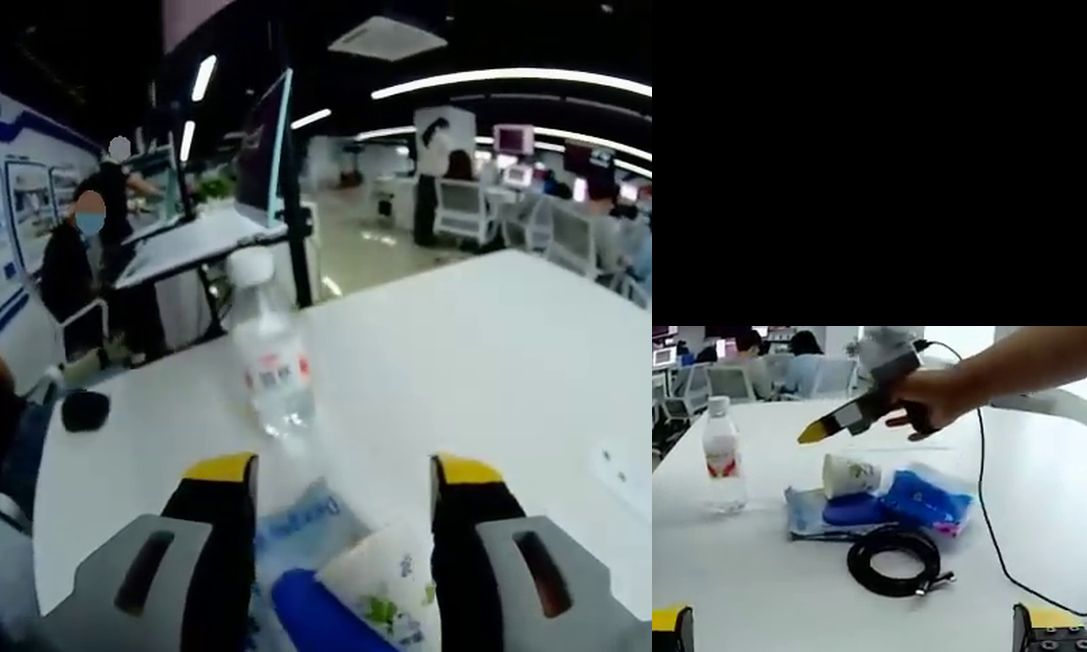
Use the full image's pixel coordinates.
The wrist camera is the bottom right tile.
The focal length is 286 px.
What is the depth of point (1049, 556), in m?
0.345
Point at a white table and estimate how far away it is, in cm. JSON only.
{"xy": [790, 643], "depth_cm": 24.2}
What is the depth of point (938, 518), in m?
0.378
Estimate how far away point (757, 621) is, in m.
0.260
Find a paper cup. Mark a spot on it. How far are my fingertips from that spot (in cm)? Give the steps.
Where the fingertips would meet: pixel (838, 599), depth ~ 12.4 cm
Paper cup: pixel (850, 476), depth ~ 43.2 cm
Ahead = object depth - fingertip depth = 43.2 - 12.4 = 30.8 cm
Right of the fingertips ~ 1.3 cm
Down from the fingertips ~ -7.1 cm
Straight-line distance = sqrt(ahead**2 + right**2 + down**2) = sqrt(30.8**2 + 1.3**2 + (-7.1)**2) = 31.6 cm
